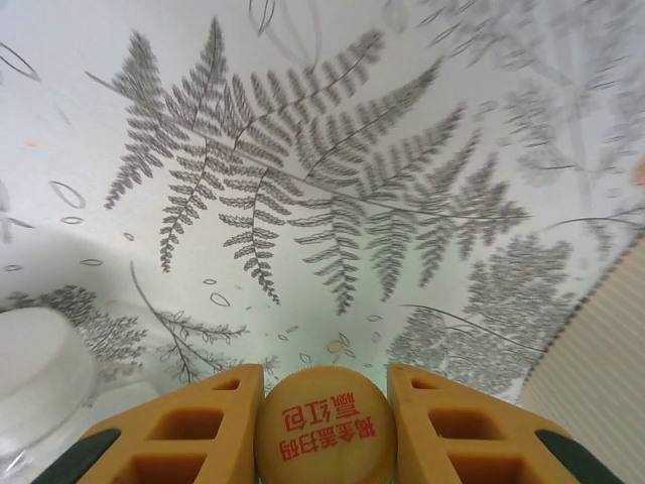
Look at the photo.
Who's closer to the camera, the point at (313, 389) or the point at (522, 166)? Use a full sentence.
Comparing the point at (313, 389) and the point at (522, 166), the smaller distance from the camera belongs to the point at (313, 389).
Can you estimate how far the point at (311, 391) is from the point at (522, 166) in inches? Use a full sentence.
The point at (311, 391) lies at a distance from the point at (522, 166) of about 4.9 inches.
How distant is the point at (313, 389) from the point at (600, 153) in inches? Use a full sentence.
distance from the point at (600, 153) to the point at (313, 389) is roughly 6.2 inches
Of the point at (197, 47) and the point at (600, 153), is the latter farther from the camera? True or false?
true
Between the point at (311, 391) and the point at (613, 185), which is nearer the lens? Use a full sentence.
Depth-wise, of the point at (613, 185) and the point at (311, 391), the nearer is the point at (311, 391).
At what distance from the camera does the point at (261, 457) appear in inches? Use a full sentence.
The camera is separated from the point at (261, 457) by 2.9 inches.
